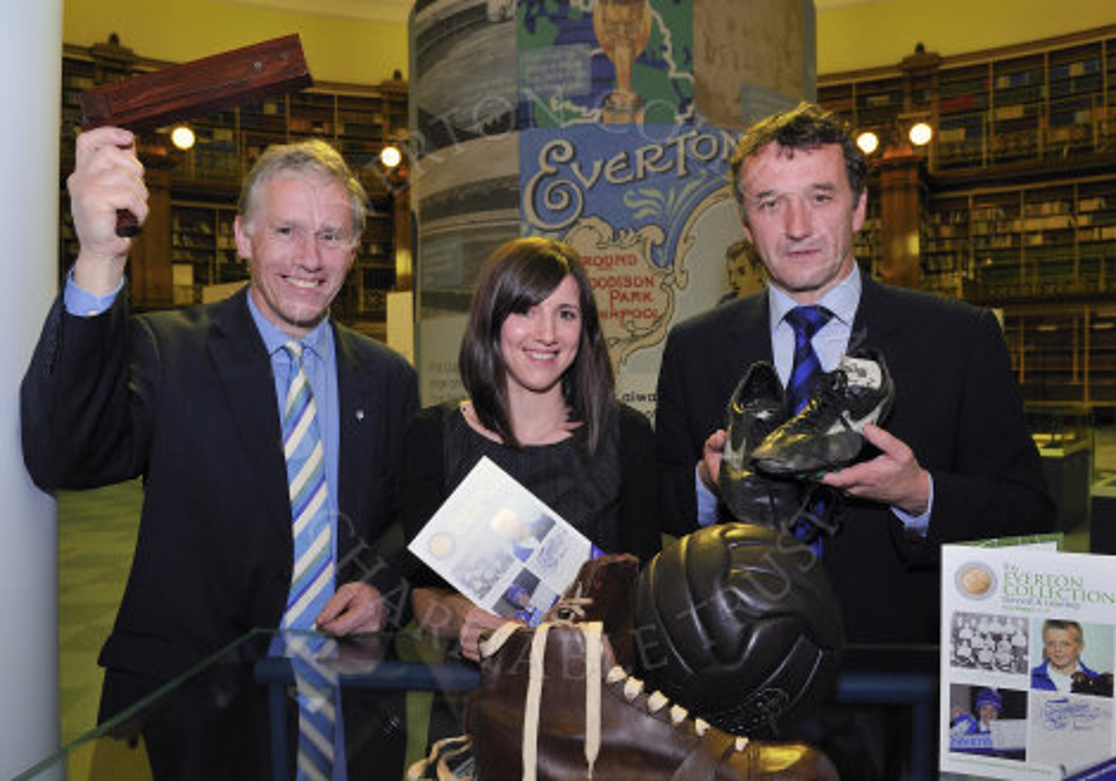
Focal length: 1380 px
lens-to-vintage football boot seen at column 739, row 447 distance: 1.98 metres
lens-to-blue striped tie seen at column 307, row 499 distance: 2.37 metres
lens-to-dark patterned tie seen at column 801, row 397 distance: 2.19 metres
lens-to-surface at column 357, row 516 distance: 2.42 metres
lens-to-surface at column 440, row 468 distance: 2.33 metres
